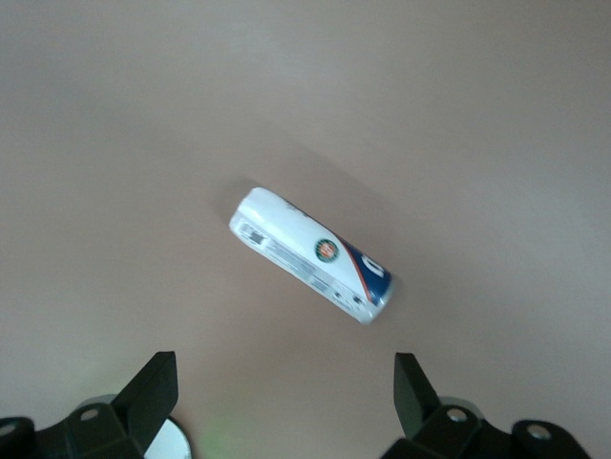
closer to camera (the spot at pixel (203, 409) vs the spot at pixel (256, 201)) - the spot at pixel (256, 201)
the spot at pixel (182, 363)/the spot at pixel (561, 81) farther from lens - the spot at pixel (182, 363)
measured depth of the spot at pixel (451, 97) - 45.5 centimeters
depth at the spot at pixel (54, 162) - 52.3 centimeters
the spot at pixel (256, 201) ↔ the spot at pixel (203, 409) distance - 36.9 centimeters
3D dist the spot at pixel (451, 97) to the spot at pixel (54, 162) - 54.7 centimeters
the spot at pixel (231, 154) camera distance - 49.7 centimeters
